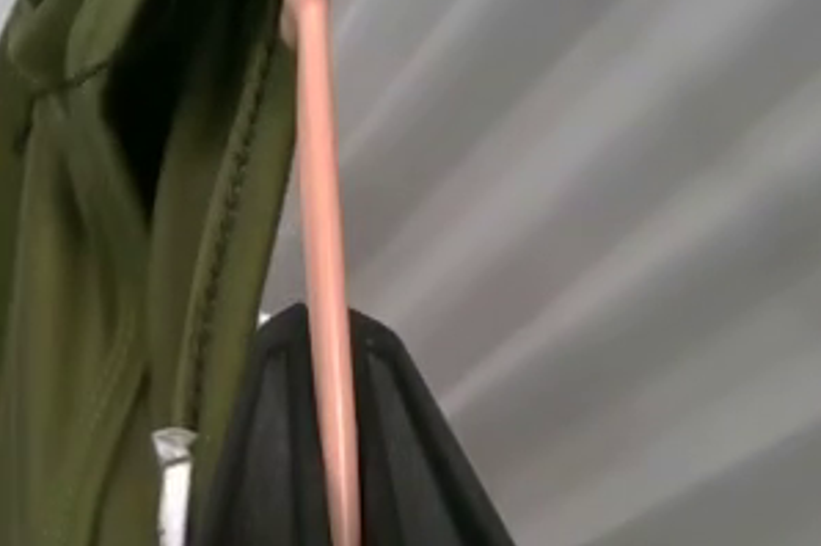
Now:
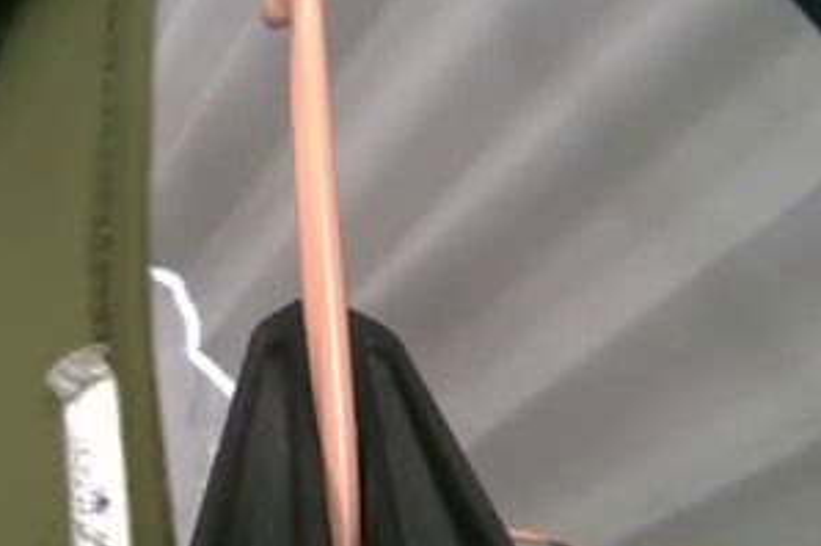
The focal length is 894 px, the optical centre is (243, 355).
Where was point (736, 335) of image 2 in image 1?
out of view
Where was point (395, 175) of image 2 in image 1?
[543, 245]
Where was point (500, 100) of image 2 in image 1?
[668, 176]
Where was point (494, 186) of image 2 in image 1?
[654, 266]
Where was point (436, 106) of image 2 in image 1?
[596, 176]
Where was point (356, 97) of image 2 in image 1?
[508, 161]
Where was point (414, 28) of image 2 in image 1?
[578, 94]
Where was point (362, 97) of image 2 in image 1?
[514, 161]
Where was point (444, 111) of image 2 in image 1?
[605, 183]
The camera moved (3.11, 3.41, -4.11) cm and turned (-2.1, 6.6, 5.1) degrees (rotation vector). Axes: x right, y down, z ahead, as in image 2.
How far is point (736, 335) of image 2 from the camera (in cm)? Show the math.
Match in image 1: out of view, so can't triangulate
Depth ≈ 95.8 cm
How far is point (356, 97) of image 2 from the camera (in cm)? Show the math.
Match in image 1: (508, 161)
Lens distortion: small
Corrected for the turn = (508, 161) rotated by (2.1, -6.6, -5.1) degrees = (382, 114)
Shift in x = 382 − 356 = 26 px
Pixels from centre = 382 − 243 = 139 px
Depth = (focal length × move right − pixels from centre × move ahead) / shift = (894 × 3.11 − 139 × (-4.11)) / 26 = (2780.34 − (-571.29)) / 26 = 3351.63 / 26 = 128.9 cm
